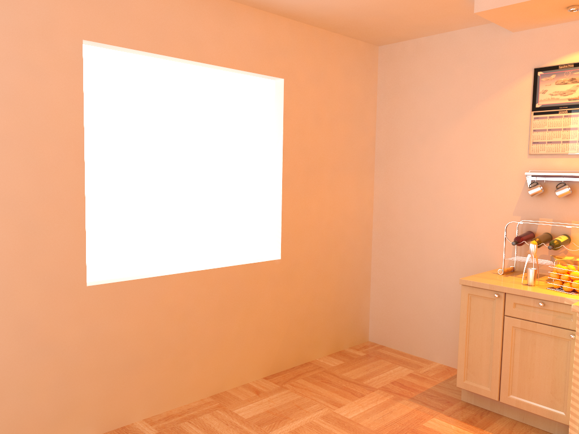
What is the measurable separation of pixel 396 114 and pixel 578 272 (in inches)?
80.1

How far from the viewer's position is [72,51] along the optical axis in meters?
2.68

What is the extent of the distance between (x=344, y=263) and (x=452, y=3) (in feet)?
7.18

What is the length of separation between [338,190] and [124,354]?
2148 mm

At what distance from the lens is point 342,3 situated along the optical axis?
3.37m

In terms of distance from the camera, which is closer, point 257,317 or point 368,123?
point 257,317

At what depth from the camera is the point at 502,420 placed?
322 centimetres

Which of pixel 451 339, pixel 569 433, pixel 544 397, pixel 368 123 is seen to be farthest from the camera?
pixel 368 123

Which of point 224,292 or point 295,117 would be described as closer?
point 224,292

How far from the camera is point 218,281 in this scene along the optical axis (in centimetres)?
346

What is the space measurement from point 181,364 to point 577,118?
3.09 m

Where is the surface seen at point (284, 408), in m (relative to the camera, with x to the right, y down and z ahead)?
(-0.04, 1.27, 3.33)

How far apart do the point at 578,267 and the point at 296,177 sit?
6.56 feet

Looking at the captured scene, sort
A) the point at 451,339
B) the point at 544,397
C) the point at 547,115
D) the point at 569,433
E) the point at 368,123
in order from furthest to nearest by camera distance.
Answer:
1. the point at 368,123
2. the point at 451,339
3. the point at 547,115
4. the point at 544,397
5. the point at 569,433

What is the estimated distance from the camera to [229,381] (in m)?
3.60

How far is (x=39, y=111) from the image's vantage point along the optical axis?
8.51ft

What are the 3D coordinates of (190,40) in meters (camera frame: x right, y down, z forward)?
(-0.62, -1.11, 3.17)

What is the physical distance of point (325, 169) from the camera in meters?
4.12

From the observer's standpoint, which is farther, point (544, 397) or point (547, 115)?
point (547, 115)

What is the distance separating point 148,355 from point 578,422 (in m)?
2.51

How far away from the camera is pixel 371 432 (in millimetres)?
3038

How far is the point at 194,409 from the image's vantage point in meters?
3.28

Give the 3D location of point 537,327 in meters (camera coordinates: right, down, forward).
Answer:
(1.49, 0.66, 3.01)
